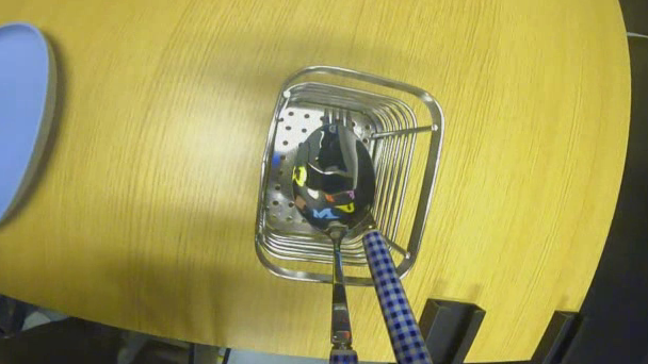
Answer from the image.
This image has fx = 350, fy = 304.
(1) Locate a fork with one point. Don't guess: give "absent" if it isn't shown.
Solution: <399, 319>
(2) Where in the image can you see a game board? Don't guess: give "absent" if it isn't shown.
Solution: absent
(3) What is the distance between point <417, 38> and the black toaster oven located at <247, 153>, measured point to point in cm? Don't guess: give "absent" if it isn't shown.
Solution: absent
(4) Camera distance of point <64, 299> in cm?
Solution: 22.1 cm
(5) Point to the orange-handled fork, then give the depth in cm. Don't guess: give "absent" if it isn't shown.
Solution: absent
